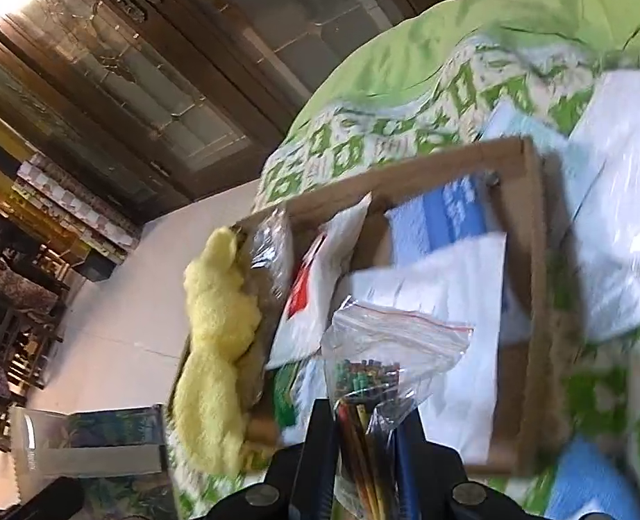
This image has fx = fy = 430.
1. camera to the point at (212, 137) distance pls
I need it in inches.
66.4 in.
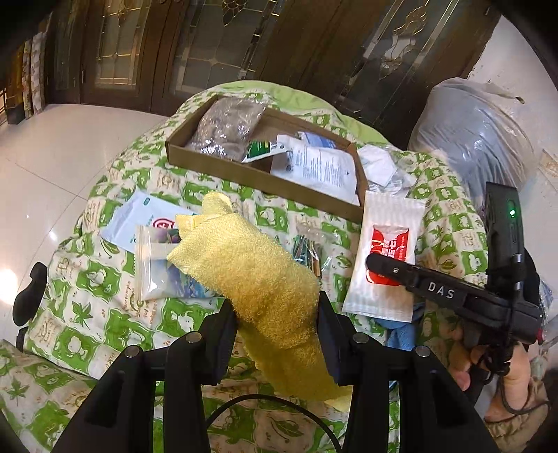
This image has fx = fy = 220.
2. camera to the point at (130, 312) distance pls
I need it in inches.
5.7 in.
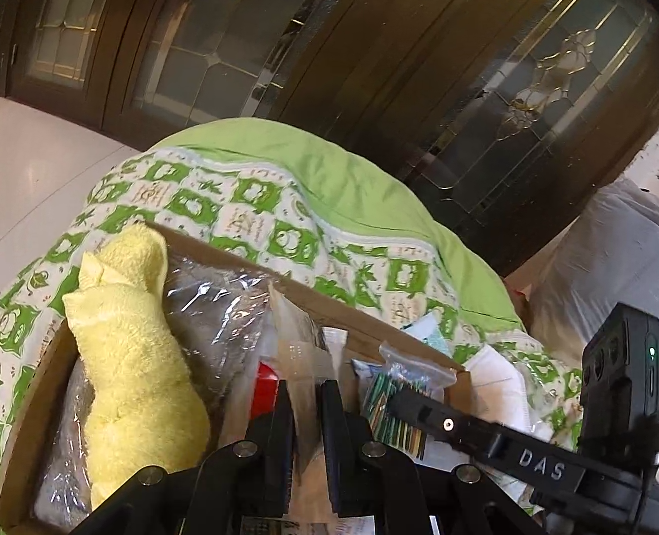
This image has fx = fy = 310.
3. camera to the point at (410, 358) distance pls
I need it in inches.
9.5 in.
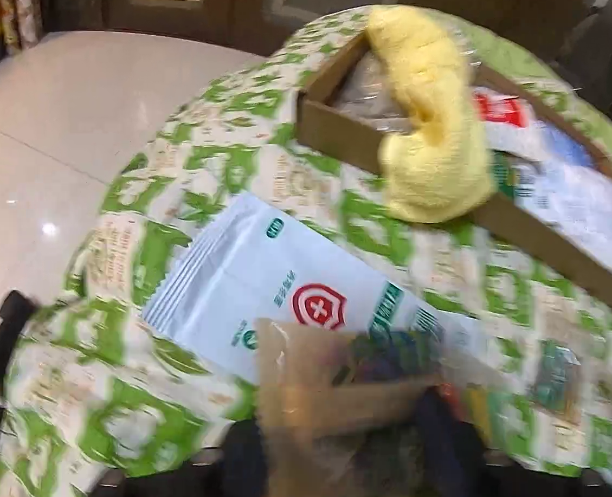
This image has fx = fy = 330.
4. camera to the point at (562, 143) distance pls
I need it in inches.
9.6 in.
